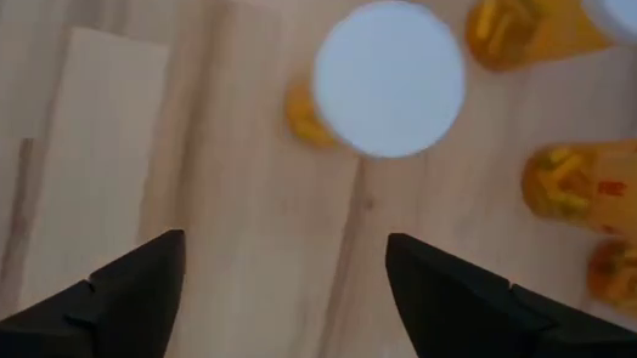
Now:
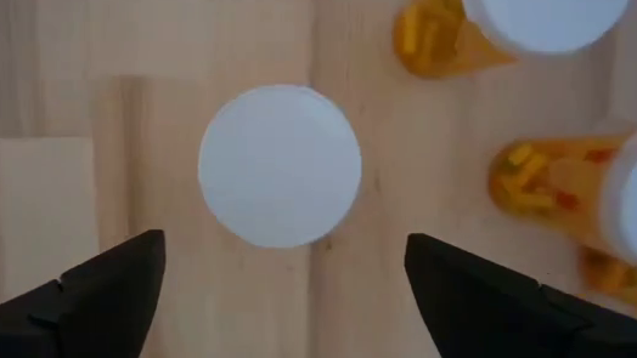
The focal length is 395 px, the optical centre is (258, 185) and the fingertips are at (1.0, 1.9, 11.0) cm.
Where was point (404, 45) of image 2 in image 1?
[477, 30]
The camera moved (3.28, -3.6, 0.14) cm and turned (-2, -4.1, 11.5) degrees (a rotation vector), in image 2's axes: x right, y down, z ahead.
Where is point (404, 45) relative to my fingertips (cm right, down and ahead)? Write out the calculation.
Same point in image 1: (477, 30)
Lens distortion: small
Without the rotation = (477, 30) rotated by (2, 4.1, -11.5) degrees = (480, -39)
Parallax in y = -39 - 45 = -84 px
Pixels from centre = -39 - 185 = -224 px
Depth = (focal length × move down - pixels from centre × move ahead) / parallax = (395 × (-3.6) - (-224) × 0.14) / (-84) = (-1422 - (-31.36)) / (-84) = -1390.64 / (-84) = 16.6 cm
Right of the camera = (x - centre x) × depth / focal length = (404 - 258) × 16.6 / 395 = 6.1 cm
Down from the camera = (y - centre y) × depth / focal length = (45 - 185) × 16.6 / 395 = -5.9 cm
From the fingertips = (right, down, depth) - fingertips = (6.1, -5.9, 16.6) - (1.0, 1.9, 11.0) = (5.1, -7.8, 5.6) cm
Would closing now pinch that exact spot? no
